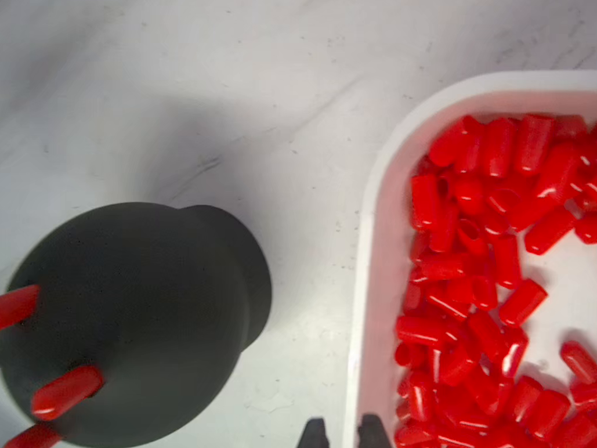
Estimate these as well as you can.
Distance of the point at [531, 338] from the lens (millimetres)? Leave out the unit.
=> 183
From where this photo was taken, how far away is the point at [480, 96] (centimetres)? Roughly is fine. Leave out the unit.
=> 13
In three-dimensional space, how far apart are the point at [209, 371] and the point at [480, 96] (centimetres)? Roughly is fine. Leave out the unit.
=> 17
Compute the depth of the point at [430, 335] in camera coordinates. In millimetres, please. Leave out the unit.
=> 189
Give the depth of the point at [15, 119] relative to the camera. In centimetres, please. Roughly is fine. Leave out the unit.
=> 35
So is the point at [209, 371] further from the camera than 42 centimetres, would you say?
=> No
